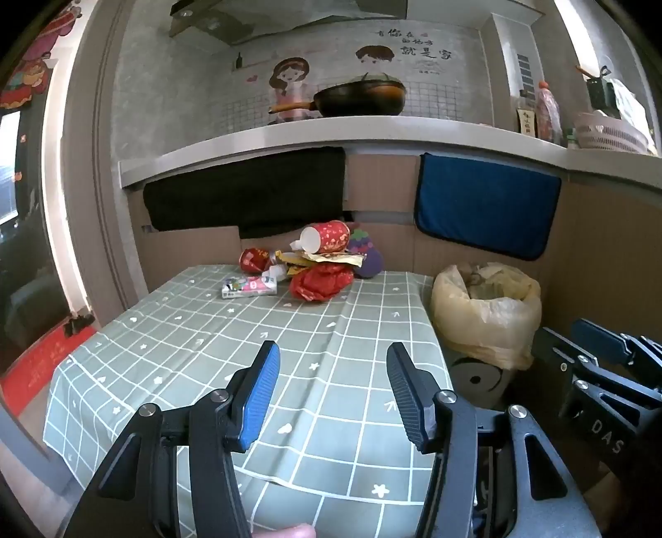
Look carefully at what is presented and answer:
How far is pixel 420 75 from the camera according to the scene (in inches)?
30.64

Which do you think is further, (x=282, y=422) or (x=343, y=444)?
(x=282, y=422)

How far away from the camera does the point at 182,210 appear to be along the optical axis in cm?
63.3

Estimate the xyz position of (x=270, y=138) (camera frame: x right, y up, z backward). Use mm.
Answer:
(-138, 314, -497)

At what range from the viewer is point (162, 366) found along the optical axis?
11.11 inches

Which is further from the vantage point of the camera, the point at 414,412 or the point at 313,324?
the point at 313,324

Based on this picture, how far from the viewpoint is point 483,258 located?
20.84 inches

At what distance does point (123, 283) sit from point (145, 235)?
7.75 inches

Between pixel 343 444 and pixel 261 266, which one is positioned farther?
pixel 261 266

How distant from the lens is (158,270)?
2.512 ft

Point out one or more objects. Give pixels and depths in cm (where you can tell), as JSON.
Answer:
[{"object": "crumpled red wrapper", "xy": [321, 282], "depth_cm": 43.3}, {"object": "flat pink-white pack", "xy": [249, 287], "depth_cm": 47.8}, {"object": "wok", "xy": [360, 97], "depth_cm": 60.5}, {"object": "small red packet", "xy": [255, 260], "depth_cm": 58.3}, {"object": "purple eggplant plush", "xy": [368, 255]}, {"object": "green checked cloth", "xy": [232, 348], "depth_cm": 33.5}]

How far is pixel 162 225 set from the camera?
26.76 inches

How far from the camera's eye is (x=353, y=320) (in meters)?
0.403

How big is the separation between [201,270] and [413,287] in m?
0.543

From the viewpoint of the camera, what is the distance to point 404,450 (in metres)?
0.185

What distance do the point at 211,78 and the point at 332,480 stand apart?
5.224 ft

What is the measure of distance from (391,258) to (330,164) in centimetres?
25.3

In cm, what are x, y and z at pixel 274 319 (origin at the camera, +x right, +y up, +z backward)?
(-9.5, -6.8, -40.7)
